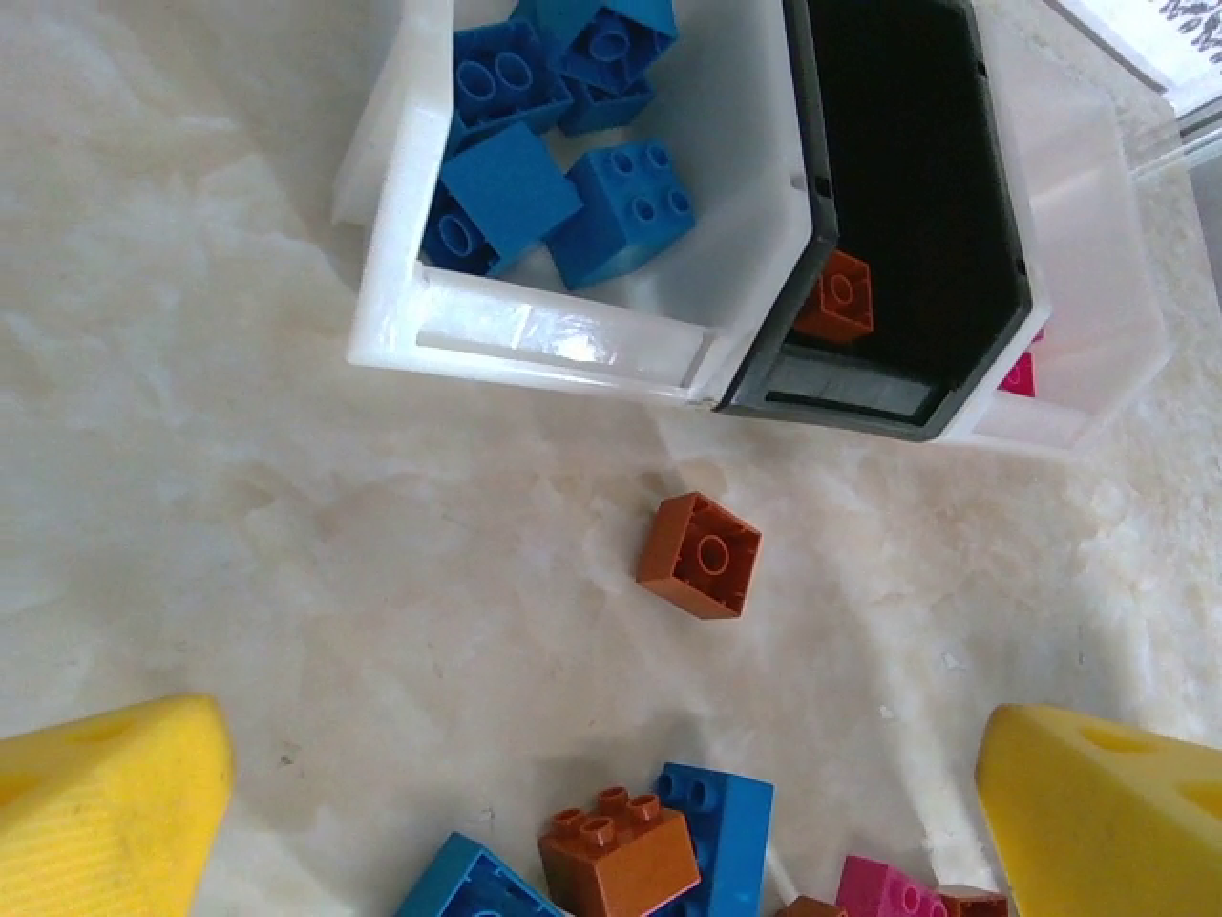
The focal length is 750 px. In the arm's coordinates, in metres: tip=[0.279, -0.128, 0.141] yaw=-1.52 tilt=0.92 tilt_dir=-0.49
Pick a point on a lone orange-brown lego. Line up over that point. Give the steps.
Lone orange-brown lego: pixel (701, 554)
Going straight down, the gripper lands at: (330, 714)
Offset right in the image ~ 0.114 m
Offset up in the image ~ 0.052 m
Image right, in the arm's axes = (cos(yaw), sin(yaw)) = (cos(-1.52), sin(-1.52)) = (0.051, -0.999)
Image up, in the arm's axes = (-sin(yaw), cos(yaw)) = (0.999, 0.051)
Move = offset right * image right + offset up * image up = 0.114 * (0.051, -0.999) + 0.052 * (0.999, 0.051) = (0.058, -0.111) m
Target = tip + move = (0.279, -0.128) + (0.058, -0.111) = (0.337, -0.239) m
Length of the move = sqrt(0.058**2 + (-0.111)**2) = 0.125 m
Already lined up (within 0.02 m)? 0.125 >= 0.02, so no
